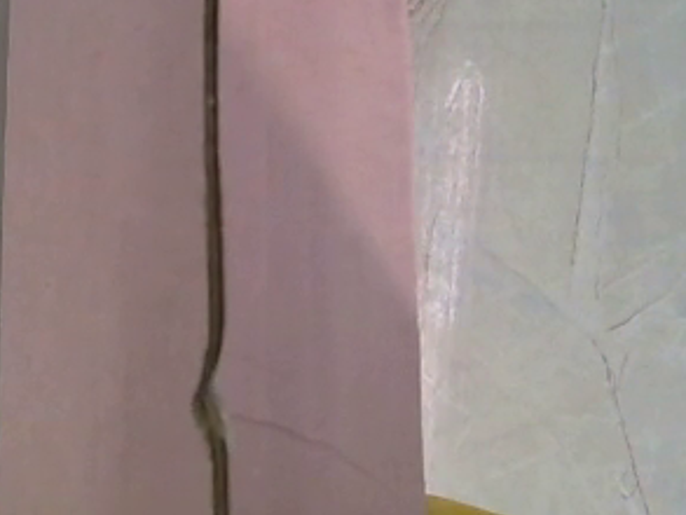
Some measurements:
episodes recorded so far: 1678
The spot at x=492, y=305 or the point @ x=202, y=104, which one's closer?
The point @ x=202, y=104
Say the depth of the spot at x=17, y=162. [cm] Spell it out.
Seven centimetres
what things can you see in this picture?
a flat pink panel with a dark line running down it, a pale greyish surface with cracks or veins, and a bit of something yellow at the bottom edge.
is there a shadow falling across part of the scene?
yes, there is
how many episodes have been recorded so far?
1678 episodes
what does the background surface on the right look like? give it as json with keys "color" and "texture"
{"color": "pale grey-green", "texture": "smooth with thin dark crack-like lines"}
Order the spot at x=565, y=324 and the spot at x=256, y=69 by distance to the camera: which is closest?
The spot at x=256, y=69
